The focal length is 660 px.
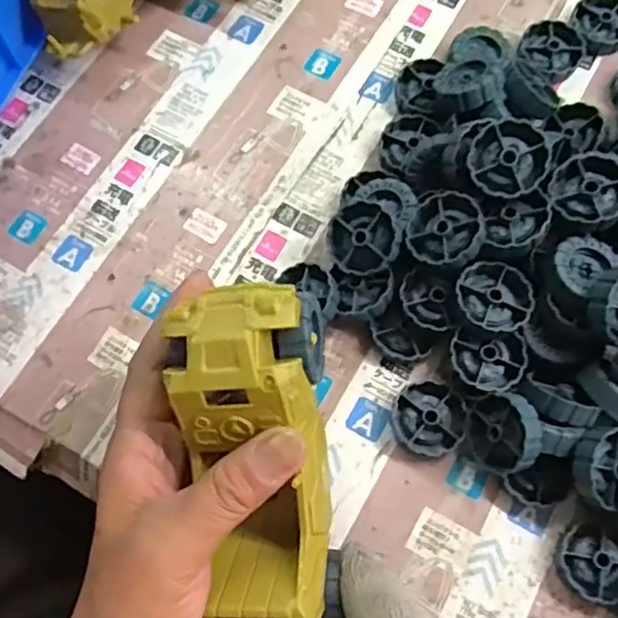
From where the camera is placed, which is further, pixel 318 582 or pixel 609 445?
pixel 609 445

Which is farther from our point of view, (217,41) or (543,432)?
(217,41)

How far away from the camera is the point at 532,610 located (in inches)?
12.75

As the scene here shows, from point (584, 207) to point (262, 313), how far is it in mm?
192

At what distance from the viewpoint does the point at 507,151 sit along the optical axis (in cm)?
34.2

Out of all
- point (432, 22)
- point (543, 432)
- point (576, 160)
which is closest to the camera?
point (543, 432)

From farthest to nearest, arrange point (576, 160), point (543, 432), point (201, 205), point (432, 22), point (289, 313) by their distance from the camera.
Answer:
point (432, 22), point (201, 205), point (576, 160), point (543, 432), point (289, 313)

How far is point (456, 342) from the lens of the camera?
0.349 meters

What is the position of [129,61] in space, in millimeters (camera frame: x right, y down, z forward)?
(-120, -164, 443)

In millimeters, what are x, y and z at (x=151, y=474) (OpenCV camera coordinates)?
(-63, 66, 257)

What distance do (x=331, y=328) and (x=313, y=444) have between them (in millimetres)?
121

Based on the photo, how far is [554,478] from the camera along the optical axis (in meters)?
0.333

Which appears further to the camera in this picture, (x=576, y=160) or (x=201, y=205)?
(x=201, y=205)

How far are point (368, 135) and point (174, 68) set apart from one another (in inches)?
5.37

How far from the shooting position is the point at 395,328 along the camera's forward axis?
0.363 meters

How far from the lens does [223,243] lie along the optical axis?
1.279 feet

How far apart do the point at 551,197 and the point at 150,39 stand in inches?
11.14

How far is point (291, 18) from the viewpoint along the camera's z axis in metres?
0.450

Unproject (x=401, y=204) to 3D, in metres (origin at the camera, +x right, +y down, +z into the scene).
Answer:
(0.050, -0.056, 0.363)

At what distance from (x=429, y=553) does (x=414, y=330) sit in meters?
0.117

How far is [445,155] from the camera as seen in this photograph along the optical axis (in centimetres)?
35.9

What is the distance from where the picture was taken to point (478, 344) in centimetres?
34.8

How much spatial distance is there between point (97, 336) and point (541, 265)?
0.807 feet
